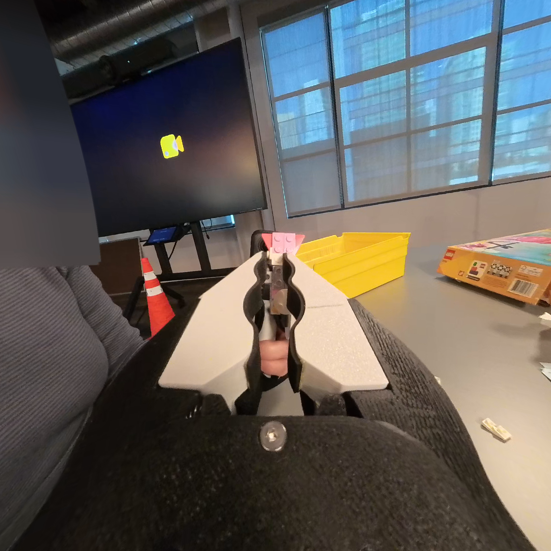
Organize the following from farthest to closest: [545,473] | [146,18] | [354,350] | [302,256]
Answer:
[146,18] → [302,256] → [545,473] → [354,350]

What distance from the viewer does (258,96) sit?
2.711 meters

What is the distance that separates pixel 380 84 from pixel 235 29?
1.603 m

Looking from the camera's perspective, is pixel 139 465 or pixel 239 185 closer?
pixel 139 465

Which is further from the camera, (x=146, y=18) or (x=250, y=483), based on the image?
(x=146, y=18)

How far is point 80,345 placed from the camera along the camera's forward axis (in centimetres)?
27.5

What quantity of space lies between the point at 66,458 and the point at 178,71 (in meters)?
1.945

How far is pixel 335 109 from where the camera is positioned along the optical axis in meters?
2.651

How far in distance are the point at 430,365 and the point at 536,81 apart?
12.034 feet

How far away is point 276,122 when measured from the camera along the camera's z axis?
2813 millimetres

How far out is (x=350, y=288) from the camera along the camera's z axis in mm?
476

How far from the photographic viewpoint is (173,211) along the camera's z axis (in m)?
1.751

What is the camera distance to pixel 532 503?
0.148 metres

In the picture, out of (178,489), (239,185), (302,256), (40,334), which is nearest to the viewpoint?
(178,489)

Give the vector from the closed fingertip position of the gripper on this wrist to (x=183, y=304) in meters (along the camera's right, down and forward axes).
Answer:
(-1.028, 0.333, 2.432)

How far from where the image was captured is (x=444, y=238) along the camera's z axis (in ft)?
8.830

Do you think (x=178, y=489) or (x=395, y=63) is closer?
(x=178, y=489)

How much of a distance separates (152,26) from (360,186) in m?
2.600

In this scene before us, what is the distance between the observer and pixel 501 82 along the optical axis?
2.307 metres

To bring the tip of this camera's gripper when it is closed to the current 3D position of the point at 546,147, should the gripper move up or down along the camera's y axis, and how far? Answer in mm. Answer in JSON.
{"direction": "up", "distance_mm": 1295}

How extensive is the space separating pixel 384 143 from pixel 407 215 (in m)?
0.858

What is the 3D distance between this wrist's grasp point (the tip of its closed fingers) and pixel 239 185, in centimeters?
157.1

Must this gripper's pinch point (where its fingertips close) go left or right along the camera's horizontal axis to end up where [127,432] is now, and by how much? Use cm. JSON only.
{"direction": "left", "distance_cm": 3.4}

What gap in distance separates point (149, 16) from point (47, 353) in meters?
3.150

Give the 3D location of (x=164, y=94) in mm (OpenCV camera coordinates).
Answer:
(-725, -1184, 1510)

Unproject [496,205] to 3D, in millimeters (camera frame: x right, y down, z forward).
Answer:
(2395, -764, 2507)

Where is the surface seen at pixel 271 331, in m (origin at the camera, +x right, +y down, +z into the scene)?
(-0.005, 0.058, 0.241)
